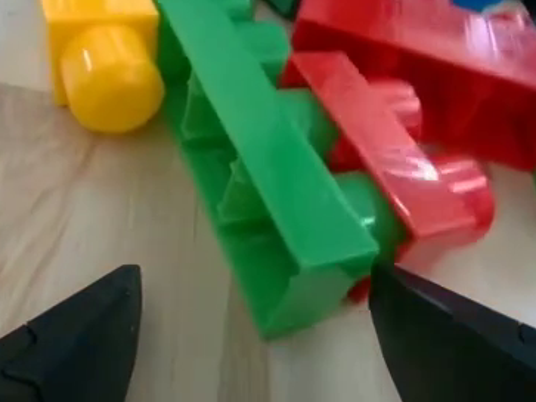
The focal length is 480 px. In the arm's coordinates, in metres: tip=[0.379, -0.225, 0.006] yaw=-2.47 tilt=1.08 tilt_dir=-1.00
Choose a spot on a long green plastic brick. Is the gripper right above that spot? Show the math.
Long green plastic brick: at (300, 247)
Spot straight below the gripper: (264, 286)
Error right in the image: about 0.000 m
Error up in the image: about -0.004 m
Image right, in the arm's axes = (cos(yaw), sin(yaw)) = (cos(-2.47), sin(-2.47)) = (-0.783, -0.622)
Image up, in the arm's axes = (-sin(yaw), cos(yaw)) = (0.622, -0.783)
Move = error right * image right + error up * image up = 0.000 * (-0.783, -0.622) + (-0.004) * (0.622, -0.783) = (-0.002, 0.003) m
Goal = tip + move = (0.379, -0.225) + (-0.002, 0.003) = (0.377, -0.222) m
Length of the move = sqrt((-0.002)^2 + 0.003^2) = 0.004 m
Lined up (within 0.02 m)? 0.004 < 0.02, so yes
